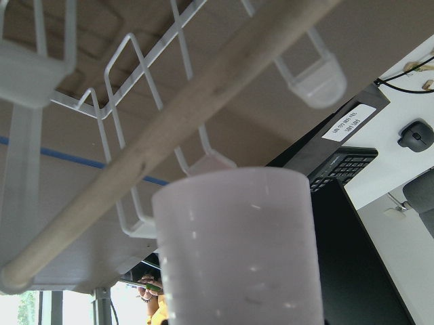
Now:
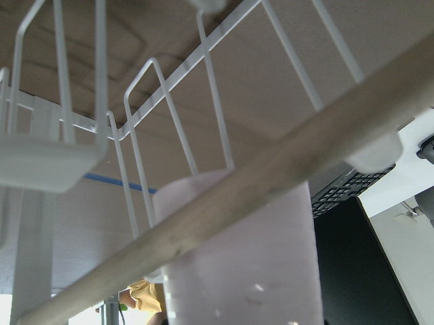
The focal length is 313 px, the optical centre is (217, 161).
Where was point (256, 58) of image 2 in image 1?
[230, 35]
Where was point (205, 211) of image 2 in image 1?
[163, 119]
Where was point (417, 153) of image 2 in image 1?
[398, 141]
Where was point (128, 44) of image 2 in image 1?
[106, 20]
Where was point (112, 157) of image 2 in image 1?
[96, 139]
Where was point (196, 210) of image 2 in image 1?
[156, 121]
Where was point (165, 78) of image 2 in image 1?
[144, 56]
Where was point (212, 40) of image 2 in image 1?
[185, 17]
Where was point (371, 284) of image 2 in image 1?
[354, 261]
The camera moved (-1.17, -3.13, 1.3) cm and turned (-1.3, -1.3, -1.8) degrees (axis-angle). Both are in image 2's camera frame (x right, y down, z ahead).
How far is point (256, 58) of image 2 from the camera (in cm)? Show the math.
Same point in image 1: (230, 35)
Lens distortion: small
Corrected for the turn = (230, 35) rotated by (1.3, 1.3, 1.8) degrees = (241, 27)
Parallax in y = 27 - 58 = -31 px
Pixels from centre = 27 - 161 = -134 px
Depth = (focal length * move down - pixels from centre * move ahead) / parallax = (313 * (-3.13) - (-134) * 1.3) / (-31) = (-979.69 - (-174.2)) / (-31) = -805.49 / (-31) = 26.0 cm
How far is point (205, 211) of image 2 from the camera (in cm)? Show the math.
Same point in image 1: (163, 119)
Lens distortion: small
Corrected for the turn = (163, 119) rotated by (1.3, 1.3, 1.8) degrees = (172, 110)
Parallax in y = 110 - 211 = -101 px
Pixels from centre = 110 - 161 = -51 px
Depth = (focal length * move down - pixels from centre * move ahead) / parallax = (313 * (-3.13) - (-51) * 1.3) / (-101) = (-979.69 - (-66.3)) / (-101) = -913.39 / (-101) = 9.0 cm
